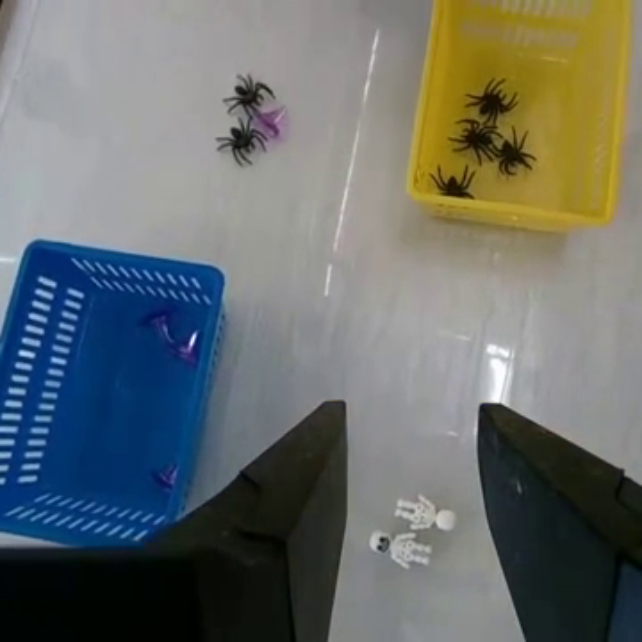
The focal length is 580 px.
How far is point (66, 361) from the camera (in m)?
0.350
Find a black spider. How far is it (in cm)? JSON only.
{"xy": [243, 136], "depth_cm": 38.2}
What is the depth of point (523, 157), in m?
0.369
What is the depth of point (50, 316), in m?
0.335
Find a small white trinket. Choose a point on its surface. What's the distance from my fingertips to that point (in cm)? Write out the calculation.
Where the fingertips would meet: pixel (415, 427), depth: about 11.0 cm
Small white trinket: pixel (411, 553), depth: about 33.0 cm
Ahead = object depth - fingertip depth = 33.0 - 11.0 = 22.0 cm
Right of the fingertips: about 1.8 cm
Down from the fingertips: about 11.1 cm
Total distance = sqrt(ahead^2 + right^2 + down^2) = sqrt(22.0^2 + 1.8^2 + 11.1^2) = 24.7 cm
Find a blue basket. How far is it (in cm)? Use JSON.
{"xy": [93, 407], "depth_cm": 35.1}
